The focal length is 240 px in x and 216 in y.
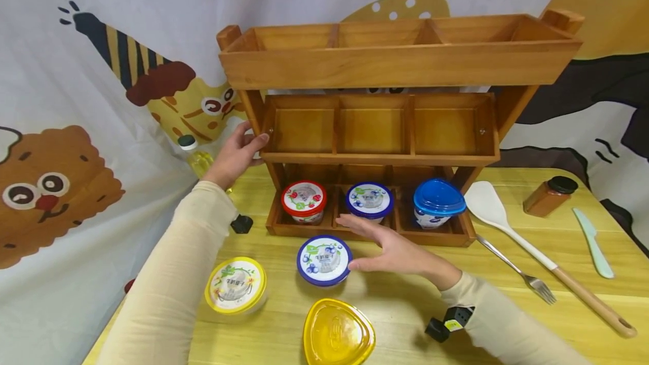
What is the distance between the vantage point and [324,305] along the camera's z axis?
1.111ft

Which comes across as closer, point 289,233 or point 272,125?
point 272,125

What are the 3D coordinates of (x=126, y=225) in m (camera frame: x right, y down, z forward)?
(-0.391, 0.094, 0.470)

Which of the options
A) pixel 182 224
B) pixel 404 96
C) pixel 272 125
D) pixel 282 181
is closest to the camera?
pixel 182 224

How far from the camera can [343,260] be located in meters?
0.413

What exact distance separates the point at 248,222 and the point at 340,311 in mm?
203

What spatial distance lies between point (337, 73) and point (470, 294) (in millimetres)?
354

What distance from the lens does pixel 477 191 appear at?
56.5 cm

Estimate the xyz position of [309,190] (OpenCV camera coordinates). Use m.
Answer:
(-0.032, 0.020, 0.519)

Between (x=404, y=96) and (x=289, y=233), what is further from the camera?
(x=289, y=233)

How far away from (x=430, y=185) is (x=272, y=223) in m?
0.335

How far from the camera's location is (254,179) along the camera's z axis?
0.689 metres

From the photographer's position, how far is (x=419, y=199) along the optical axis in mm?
469

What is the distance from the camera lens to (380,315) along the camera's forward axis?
42.0cm

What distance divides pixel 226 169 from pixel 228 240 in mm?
250

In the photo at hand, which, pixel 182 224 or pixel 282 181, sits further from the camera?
pixel 282 181

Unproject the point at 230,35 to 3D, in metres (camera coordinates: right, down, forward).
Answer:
(-0.122, -0.210, 0.310)

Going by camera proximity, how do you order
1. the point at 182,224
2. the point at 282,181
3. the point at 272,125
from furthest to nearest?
the point at 282,181 → the point at 272,125 → the point at 182,224

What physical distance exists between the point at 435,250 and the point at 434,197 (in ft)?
0.437

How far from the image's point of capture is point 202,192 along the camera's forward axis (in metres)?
0.338

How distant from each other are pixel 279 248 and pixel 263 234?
5.7 centimetres

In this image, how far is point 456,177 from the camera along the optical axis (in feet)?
1.759

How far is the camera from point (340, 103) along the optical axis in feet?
1.433
